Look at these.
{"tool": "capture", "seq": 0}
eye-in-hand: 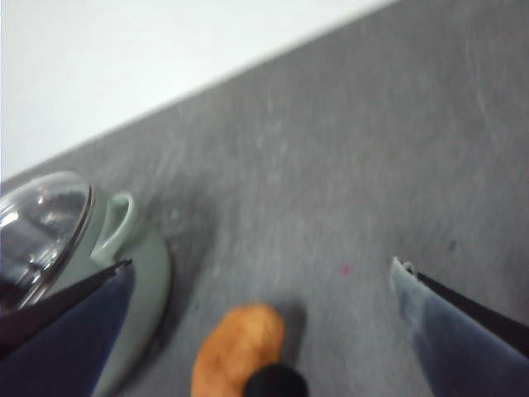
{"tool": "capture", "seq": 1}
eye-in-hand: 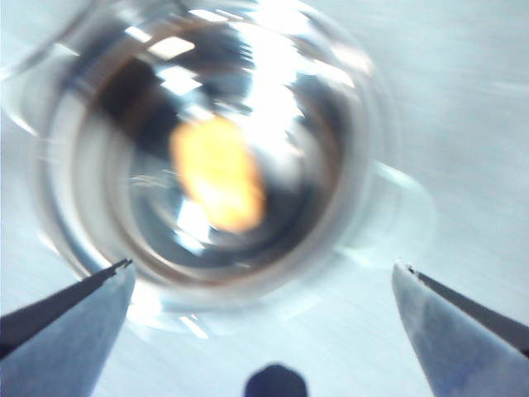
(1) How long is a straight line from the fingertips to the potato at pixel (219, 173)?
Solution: 15.0 cm.
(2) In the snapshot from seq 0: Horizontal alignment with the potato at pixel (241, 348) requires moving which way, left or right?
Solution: Left.
